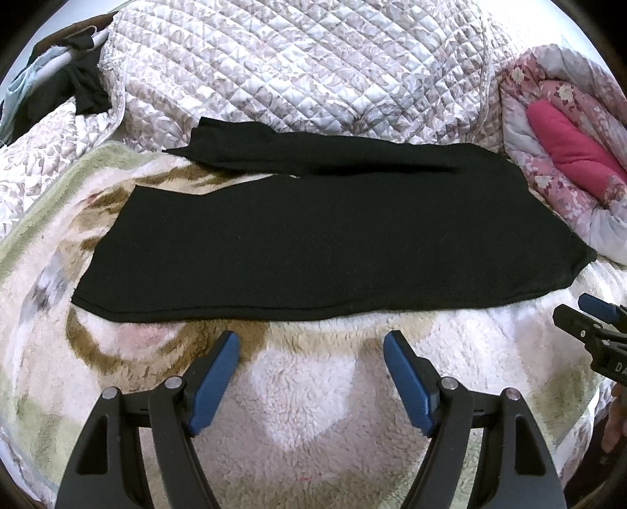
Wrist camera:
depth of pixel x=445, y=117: 366mm
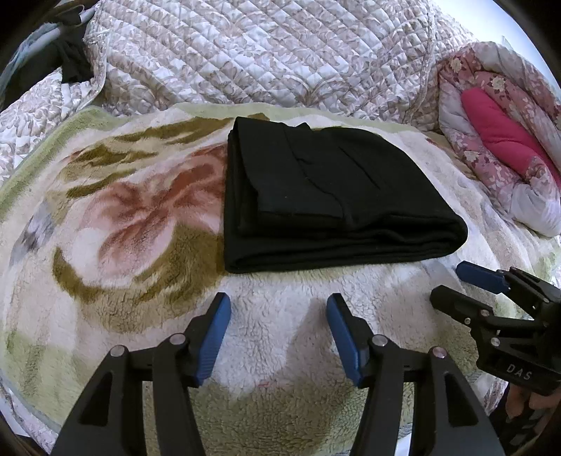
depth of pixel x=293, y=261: 131mm
